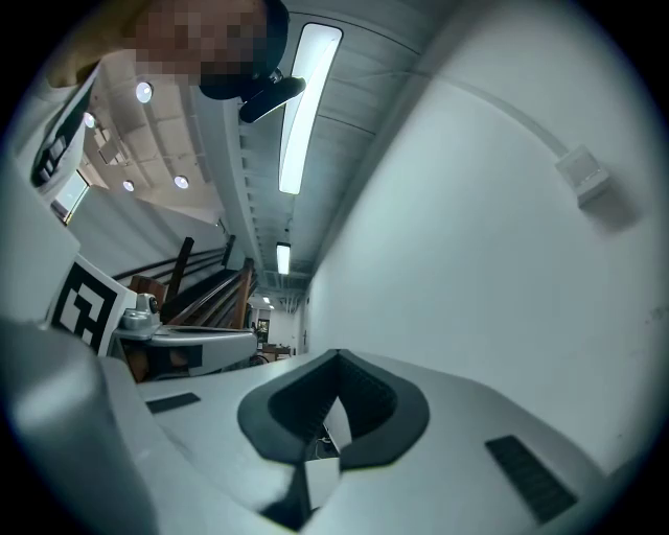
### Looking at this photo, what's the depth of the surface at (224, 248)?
roughly 3.876 metres

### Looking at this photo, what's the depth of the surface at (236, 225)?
roughly 1.754 metres

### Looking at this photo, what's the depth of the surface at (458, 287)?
roughly 0.373 metres

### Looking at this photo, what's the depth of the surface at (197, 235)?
roughly 2.551 metres

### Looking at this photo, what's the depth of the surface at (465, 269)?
roughly 0.357 metres

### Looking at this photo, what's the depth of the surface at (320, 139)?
roughly 1.096 metres

